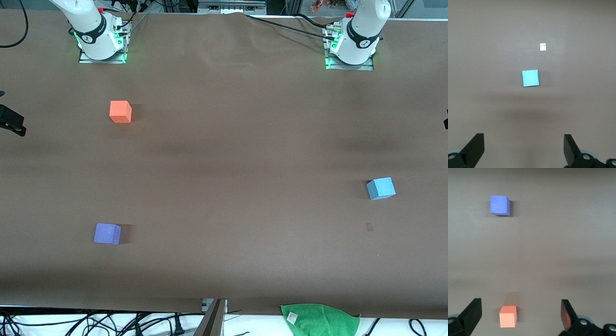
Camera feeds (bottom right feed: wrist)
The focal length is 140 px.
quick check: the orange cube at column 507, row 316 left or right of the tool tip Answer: Left
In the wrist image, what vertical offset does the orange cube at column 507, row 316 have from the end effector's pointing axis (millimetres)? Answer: 242 millimetres down
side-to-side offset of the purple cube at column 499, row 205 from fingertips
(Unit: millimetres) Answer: 100 millimetres to the left
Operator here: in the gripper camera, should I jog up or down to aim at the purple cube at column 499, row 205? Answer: Up
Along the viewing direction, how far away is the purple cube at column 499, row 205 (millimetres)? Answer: 483 millimetres
